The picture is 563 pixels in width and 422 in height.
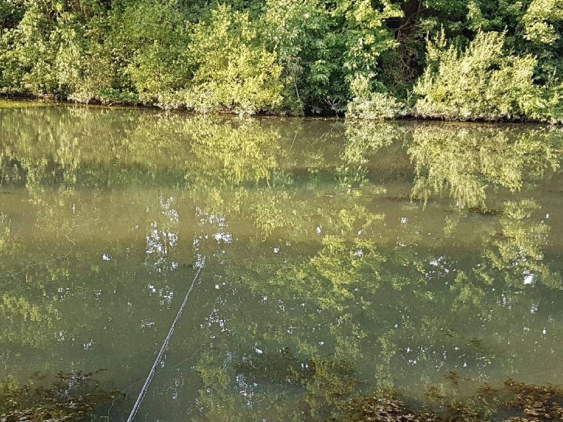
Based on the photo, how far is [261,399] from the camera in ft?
12.2

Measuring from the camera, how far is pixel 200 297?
5.12 m

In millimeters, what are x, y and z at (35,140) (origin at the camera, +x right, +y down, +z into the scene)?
(-4918, -1417, 11838)

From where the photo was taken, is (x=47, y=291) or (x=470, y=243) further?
(x=470, y=243)

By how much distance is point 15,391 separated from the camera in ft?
11.6

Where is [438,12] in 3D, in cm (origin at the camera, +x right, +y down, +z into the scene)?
(514, -654, 2076)

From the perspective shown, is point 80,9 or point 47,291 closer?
point 47,291

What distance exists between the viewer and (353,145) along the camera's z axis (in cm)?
1335

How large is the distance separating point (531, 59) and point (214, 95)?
9.05m

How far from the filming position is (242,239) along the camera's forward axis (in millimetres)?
6799

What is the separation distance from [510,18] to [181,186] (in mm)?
15550

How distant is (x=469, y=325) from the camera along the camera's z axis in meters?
5.05

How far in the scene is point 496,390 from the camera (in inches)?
160

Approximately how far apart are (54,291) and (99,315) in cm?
66

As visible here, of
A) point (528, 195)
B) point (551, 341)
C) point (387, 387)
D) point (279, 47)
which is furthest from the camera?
point (279, 47)

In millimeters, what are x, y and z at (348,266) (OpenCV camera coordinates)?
(677, 565, 6201)

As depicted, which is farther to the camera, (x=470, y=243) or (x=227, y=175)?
(x=227, y=175)

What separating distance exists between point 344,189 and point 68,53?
40.8 feet

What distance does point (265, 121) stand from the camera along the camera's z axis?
16.8m

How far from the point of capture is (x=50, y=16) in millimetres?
19759

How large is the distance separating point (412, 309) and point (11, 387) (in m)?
3.25

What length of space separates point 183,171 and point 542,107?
1279 centimetres

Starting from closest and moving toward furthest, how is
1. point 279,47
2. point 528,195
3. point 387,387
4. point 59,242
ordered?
point 387,387, point 59,242, point 528,195, point 279,47
